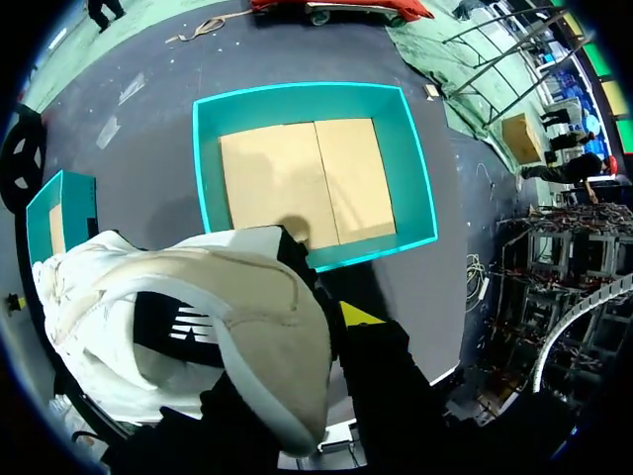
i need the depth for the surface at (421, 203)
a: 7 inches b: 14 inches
b
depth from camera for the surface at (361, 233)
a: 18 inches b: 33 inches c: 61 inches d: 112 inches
a
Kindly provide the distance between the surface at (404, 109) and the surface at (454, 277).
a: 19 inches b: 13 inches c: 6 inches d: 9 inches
a
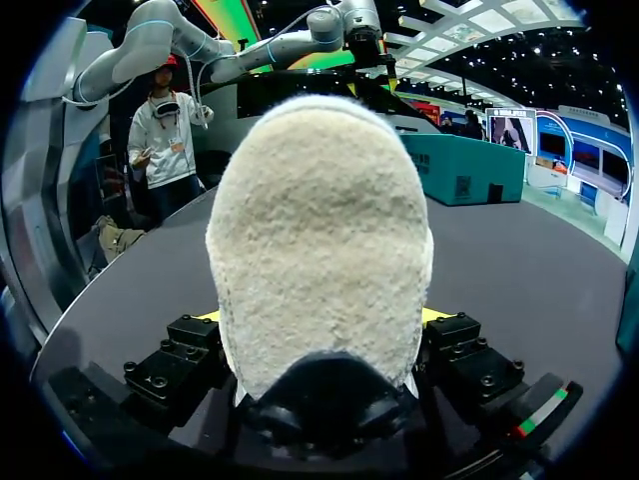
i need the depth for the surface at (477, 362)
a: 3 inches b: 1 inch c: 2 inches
c
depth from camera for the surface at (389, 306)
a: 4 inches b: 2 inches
b
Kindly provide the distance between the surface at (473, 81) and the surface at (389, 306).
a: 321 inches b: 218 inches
a
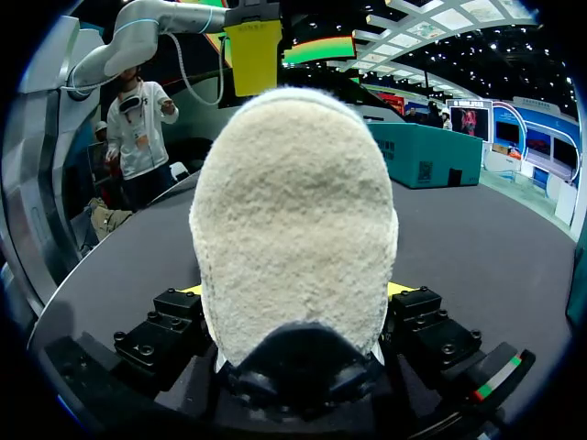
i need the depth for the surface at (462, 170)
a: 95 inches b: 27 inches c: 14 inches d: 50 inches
c
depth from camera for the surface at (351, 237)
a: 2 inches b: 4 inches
a
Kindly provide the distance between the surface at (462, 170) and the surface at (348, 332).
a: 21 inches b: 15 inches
a
